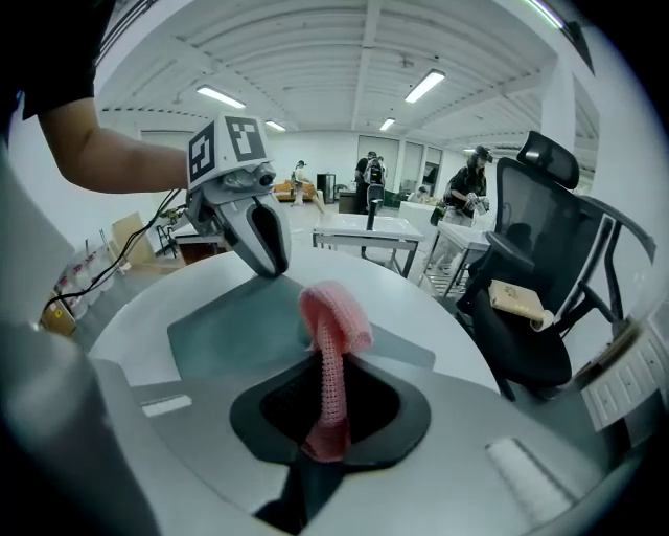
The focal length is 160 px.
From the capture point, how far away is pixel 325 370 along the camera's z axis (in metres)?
0.085

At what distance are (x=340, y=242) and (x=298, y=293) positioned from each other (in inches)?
33.97

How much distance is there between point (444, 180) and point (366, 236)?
6.920 m

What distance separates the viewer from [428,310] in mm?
174

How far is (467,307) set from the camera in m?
0.528

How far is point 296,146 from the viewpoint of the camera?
4.867m

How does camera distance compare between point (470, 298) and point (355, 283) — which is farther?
point (470, 298)

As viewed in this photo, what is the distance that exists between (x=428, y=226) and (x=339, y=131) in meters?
4.636

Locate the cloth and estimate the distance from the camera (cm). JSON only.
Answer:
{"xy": [332, 325], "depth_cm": 9.6}

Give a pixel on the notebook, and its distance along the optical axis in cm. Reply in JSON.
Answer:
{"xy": [241, 325], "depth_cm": 13.6}

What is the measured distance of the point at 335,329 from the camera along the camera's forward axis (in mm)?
95

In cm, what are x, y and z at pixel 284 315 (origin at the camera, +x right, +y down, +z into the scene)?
(-4.8, 4.3, 15.0)

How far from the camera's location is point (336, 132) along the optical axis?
15.142 feet

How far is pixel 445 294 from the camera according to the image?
3.908 ft

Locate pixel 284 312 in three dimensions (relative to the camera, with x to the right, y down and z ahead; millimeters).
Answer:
(-49, 40, 154)

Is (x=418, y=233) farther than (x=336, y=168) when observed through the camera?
No

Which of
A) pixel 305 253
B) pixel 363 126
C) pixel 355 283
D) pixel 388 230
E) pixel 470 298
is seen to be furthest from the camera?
pixel 363 126

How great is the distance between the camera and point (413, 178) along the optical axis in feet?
17.943

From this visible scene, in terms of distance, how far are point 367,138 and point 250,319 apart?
6874 mm
